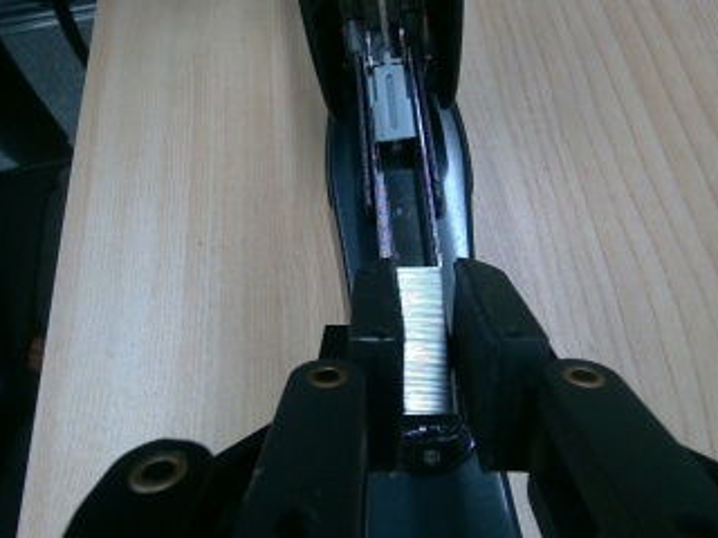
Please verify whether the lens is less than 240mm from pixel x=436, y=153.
Yes

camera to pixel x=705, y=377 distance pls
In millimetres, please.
148mm

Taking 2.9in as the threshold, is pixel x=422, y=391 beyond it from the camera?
Yes

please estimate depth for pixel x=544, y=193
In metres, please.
0.180m

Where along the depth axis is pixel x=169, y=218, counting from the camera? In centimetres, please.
19.8cm

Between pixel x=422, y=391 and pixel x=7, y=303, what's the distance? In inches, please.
10.2in

